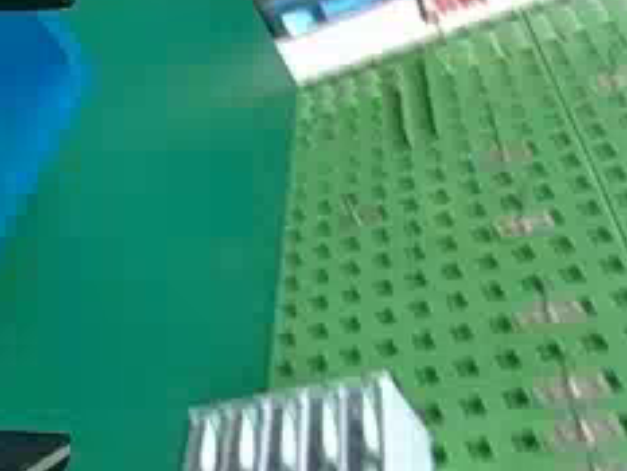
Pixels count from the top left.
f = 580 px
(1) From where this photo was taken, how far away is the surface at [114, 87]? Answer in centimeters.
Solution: 65.4 centimeters
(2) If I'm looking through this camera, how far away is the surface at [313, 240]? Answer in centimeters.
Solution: 94.7 centimeters
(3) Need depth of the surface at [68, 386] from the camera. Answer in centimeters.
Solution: 48.8 centimeters
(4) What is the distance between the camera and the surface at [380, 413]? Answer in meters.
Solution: 0.529 meters
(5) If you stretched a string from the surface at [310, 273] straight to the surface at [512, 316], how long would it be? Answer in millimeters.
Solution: 320 millimeters
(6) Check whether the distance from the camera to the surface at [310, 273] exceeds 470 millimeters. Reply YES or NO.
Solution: YES
